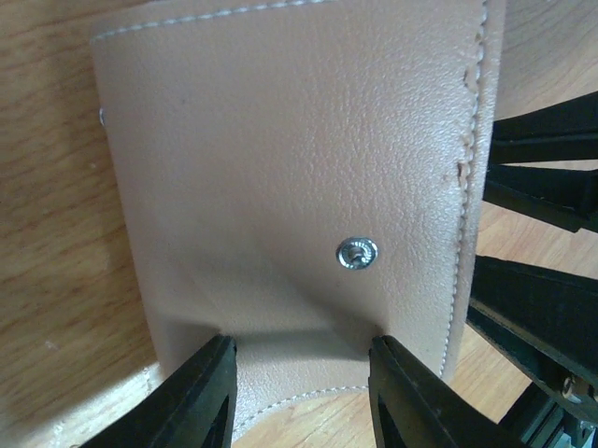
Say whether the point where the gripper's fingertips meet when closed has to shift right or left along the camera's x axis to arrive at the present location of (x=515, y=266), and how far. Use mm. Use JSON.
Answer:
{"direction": "right", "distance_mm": 49}

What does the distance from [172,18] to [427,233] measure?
6.6 centimetres

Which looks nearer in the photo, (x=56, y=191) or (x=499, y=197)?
(x=56, y=191)

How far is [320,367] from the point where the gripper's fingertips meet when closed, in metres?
0.007

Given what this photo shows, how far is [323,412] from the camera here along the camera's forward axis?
138 millimetres

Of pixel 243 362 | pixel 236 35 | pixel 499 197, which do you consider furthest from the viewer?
pixel 499 197

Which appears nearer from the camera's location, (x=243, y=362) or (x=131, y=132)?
(x=131, y=132)

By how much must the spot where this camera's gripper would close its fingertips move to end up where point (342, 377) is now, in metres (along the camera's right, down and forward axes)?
(0.012, 0.008, 0.006)

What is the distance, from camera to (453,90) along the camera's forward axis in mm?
69

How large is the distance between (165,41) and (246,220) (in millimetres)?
36

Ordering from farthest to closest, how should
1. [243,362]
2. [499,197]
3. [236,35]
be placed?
[499,197] > [243,362] > [236,35]

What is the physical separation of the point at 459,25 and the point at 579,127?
0.156 feet

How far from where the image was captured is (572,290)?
0.246 ft

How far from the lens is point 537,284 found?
0.080 metres

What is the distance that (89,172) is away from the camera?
8.2 centimetres

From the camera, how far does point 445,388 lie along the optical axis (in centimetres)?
6.4

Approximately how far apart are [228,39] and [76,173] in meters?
0.046

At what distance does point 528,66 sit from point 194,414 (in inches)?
7.70

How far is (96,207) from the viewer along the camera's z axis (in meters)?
0.084

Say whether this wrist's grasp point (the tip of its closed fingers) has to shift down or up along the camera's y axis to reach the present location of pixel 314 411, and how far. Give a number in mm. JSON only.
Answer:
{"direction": "down", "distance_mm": 35}

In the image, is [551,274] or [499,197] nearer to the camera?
[551,274]

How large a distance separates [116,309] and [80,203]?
0.090 ft

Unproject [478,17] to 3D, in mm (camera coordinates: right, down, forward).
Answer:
(32, -37, 64)

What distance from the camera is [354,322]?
0.092 metres

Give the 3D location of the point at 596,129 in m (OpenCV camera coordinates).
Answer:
(0.071, -0.023, 0.085)

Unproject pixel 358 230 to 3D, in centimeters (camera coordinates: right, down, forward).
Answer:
(1.4, 0.1, 8.0)

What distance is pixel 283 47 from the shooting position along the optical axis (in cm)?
6.5
